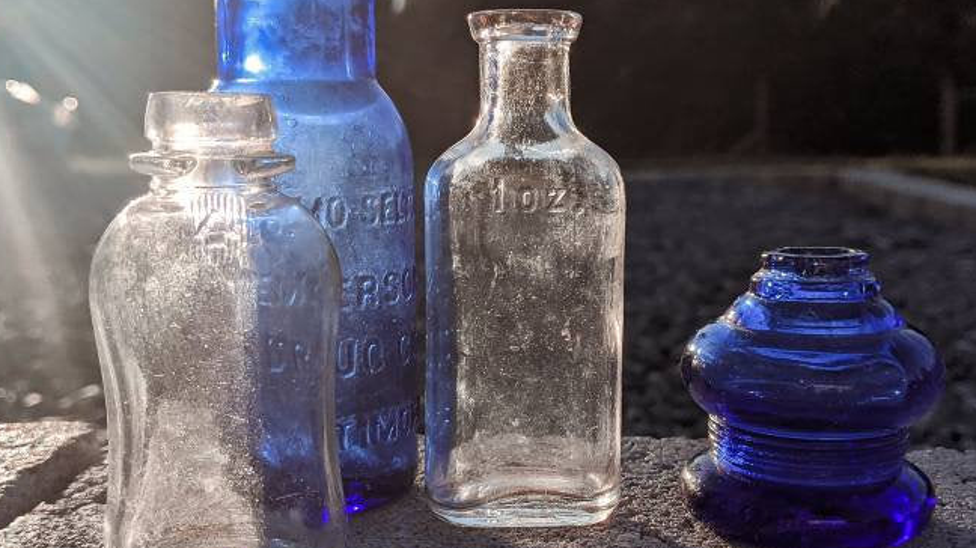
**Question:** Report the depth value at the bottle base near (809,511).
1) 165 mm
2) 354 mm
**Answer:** 2

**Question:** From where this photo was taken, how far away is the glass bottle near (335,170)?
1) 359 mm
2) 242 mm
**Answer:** 1

